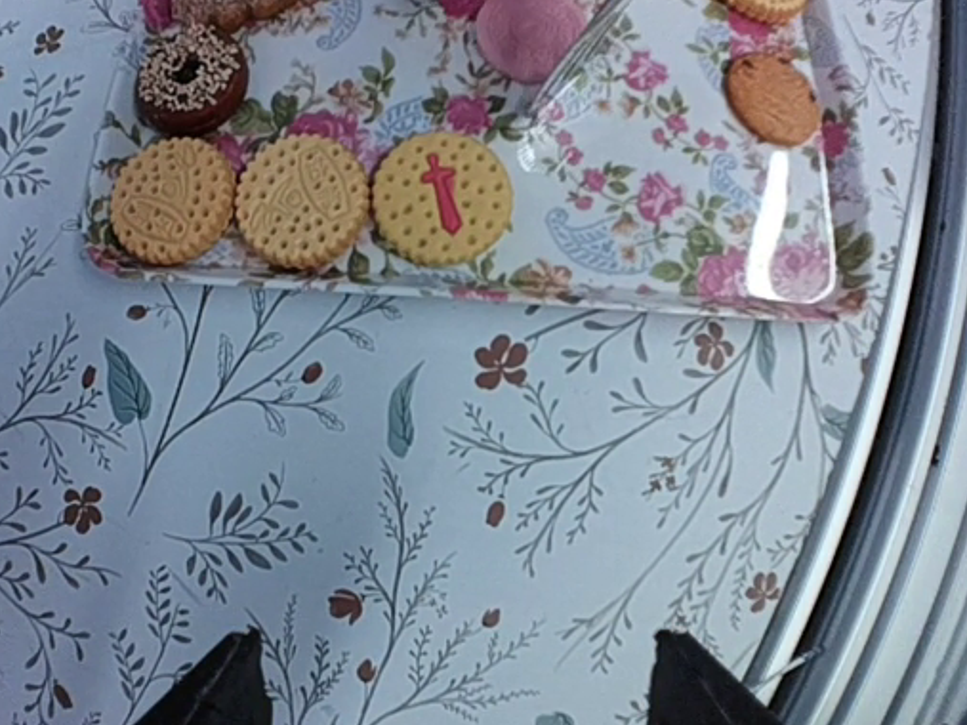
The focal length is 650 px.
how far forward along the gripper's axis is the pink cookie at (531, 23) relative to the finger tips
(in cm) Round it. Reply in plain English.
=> Along the tool axis, the pink cookie at (531, 23) sits beyond the tool tip by 20 centimetres.
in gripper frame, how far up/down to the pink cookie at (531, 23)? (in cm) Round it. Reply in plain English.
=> For the arm to point straight at the pink cookie at (531, 23), its up/down shift in gripper coordinates is 10 centimetres up.
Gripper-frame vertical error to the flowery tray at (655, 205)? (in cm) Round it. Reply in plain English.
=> For the arm to point straight at the flowery tray at (655, 205), its up/down shift in the gripper's own frame is 3 centimetres up.
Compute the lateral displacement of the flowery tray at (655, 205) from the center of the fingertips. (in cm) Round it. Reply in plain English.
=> Relative to the jaws, the side-to-side position of the flowery tray at (655, 205) is 7 centimetres right.
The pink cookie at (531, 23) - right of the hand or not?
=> yes
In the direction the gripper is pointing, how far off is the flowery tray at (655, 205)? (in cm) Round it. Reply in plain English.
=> Along the gripper's pointing direction, the flowery tray at (655, 205) lies ahead of the fingertips by 16 centimetres.
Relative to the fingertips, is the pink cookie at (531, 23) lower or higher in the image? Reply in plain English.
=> The pink cookie at (531, 23) is higher in the image.
